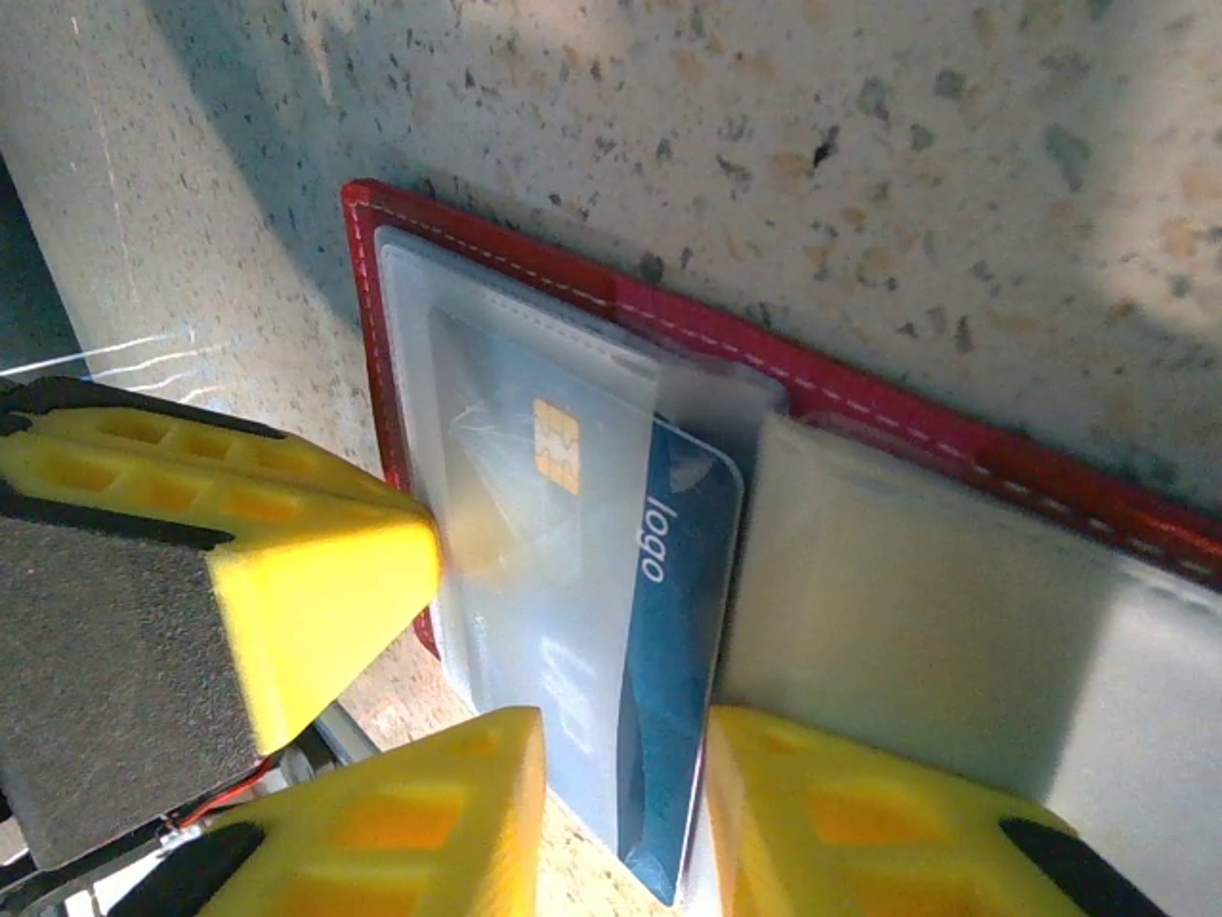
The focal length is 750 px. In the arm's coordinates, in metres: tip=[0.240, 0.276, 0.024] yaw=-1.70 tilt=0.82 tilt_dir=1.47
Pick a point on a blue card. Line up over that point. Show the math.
Blue card: pixel (678, 631)
Going straight down, the gripper lands at: (673, 707)
Error right in the picture ≈ 0.000 m
Error up in the picture ≈ 0.013 m
Picture right, in the arm's axes = (cos(yaw), sin(yaw)) = (cos(-1.70), sin(-1.70)) = (-0.129, -0.992)
Picture up, in the arm's axes = (-sin(yaw), cos(yaw)) = (0.992, -0.129)
Move = error right * picture right + error up * picture up = 0.000 * (-0.129, -0.992) + 0.013 * (0.992, -0.129) = (0.013, -0.002) m
Target = tip + move = (0.240, 0.276) + (0.013, -0.002) = (0.253, 0.274) m
Length of the move = sqrt(0.013^2 + (-0.002)^2) = 0.013 m
Lined up already (within 0.02 m)? 0.013 < 0.02, so yes
